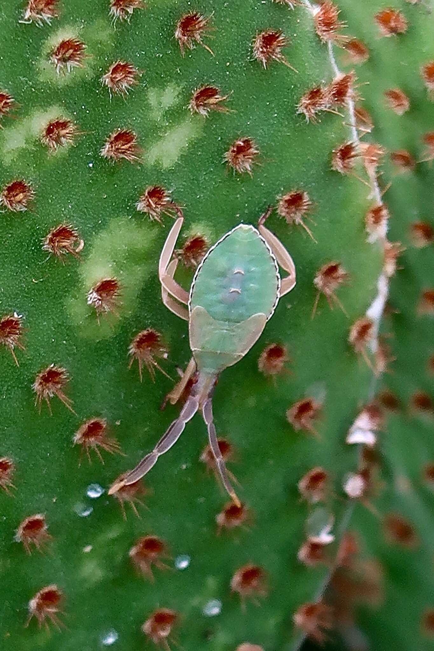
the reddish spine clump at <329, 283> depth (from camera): 2.5 inches
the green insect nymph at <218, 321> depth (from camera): 2.4 inches
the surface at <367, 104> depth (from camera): 2.6 inches
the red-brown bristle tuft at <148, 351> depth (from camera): 2.4 inches
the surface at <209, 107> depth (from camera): 2.3 inches
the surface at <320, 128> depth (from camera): 2.4 inches
